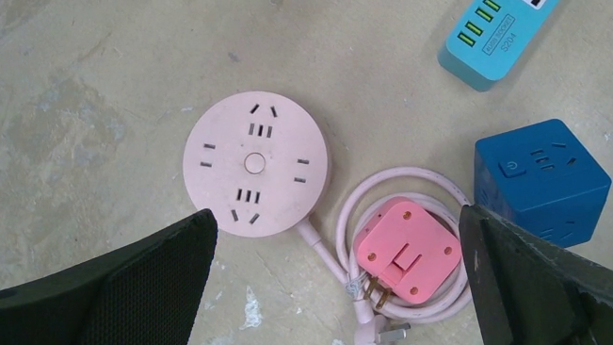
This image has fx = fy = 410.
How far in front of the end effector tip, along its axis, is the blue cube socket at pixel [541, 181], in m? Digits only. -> 0.055
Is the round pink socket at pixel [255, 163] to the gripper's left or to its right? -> left
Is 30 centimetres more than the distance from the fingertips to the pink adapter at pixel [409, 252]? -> Yes.
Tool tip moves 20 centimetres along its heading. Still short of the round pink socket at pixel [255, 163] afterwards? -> No.
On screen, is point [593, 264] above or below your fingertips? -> Below.
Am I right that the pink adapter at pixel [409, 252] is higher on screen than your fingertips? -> No.
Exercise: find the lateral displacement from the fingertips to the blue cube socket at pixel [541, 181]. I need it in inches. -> right by 4.2
